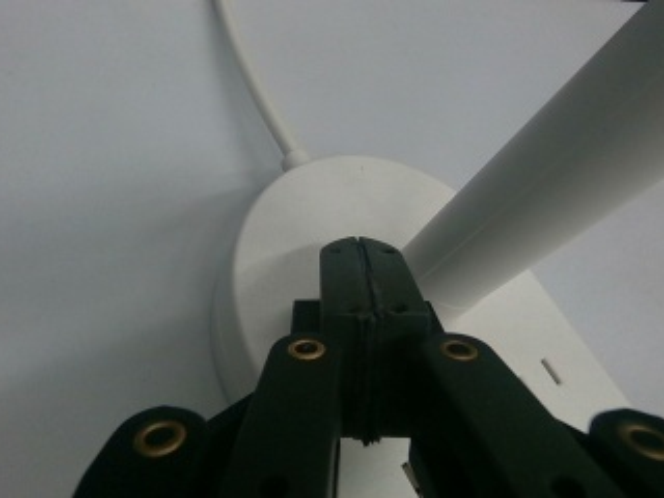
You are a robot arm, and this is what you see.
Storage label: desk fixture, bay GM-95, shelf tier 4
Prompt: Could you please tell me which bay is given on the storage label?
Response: GM-95

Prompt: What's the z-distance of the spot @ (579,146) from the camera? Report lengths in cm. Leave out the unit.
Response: 7.1

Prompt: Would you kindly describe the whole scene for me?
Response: A dark gripper reaches over a white object with a rounded base and a thick white post rising at an angle. A white cable runs from the base across a pale, plain surface. The lighting is soft, with faint shadows on the left.

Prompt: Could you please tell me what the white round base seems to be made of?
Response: Smooth white plastic

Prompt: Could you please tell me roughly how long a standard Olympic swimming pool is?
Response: 50 metres

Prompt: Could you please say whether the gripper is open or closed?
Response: The gripper is closed, with its two fingertips pressed together.

